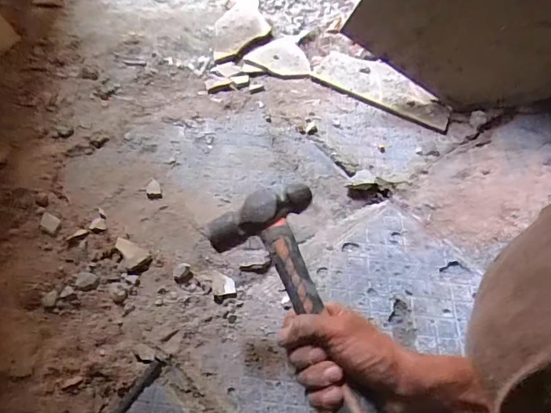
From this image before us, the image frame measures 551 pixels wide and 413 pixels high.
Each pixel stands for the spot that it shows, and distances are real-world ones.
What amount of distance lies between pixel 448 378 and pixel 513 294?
0.688 feet

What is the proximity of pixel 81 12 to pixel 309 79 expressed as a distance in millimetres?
536

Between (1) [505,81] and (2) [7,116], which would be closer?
(2) [7,116]

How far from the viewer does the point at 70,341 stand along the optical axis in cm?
53.2

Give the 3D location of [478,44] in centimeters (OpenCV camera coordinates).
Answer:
(31.9, -25.8, 80.0)

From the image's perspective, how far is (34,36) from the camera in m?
0.899

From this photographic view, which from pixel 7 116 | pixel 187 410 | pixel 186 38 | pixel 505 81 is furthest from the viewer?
pixel 186 38

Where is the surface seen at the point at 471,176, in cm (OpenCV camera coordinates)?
(30.0, -4.5, 76.4)

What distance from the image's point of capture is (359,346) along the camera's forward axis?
0.374 meters

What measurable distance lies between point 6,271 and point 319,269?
16.91 inches

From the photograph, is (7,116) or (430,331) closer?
(430,331)

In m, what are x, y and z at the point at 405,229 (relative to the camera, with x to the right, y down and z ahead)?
(0.182, 0.035, 0.687)

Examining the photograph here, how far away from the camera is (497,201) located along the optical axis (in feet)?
2.426

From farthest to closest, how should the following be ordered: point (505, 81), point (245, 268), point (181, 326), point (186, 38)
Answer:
point (186, 38)
point (505, 81)
point (245, 268)
point (181, 326)

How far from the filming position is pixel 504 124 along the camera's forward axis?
823mm

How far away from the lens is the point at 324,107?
832 millimetres

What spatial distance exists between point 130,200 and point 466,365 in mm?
492

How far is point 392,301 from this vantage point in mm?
614

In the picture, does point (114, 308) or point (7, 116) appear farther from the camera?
point (7, 116)

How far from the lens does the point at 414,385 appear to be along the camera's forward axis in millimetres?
369

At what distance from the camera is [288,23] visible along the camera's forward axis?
98.7cm

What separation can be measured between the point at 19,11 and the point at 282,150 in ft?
2.156

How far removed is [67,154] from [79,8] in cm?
45.0
